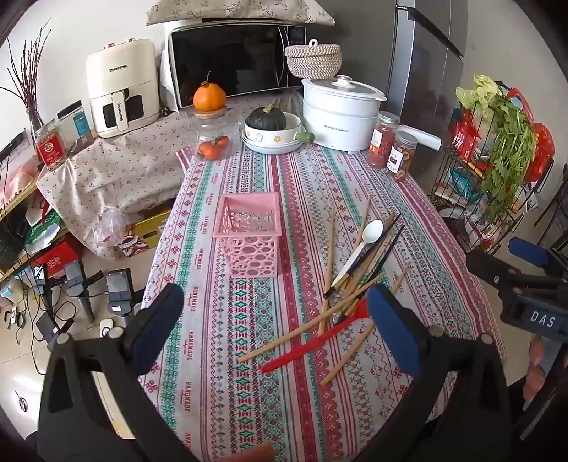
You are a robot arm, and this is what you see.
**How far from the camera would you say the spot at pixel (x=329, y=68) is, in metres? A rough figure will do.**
0.49 metres

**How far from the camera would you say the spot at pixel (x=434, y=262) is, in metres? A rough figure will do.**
0.32 metres

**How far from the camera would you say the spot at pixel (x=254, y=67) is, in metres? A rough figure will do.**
0.56 metres

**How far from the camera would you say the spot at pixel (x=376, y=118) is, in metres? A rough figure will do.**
0.49 metres

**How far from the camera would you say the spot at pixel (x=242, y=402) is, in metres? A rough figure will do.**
0.19 metres

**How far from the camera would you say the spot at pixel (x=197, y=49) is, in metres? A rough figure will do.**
0.43 metres

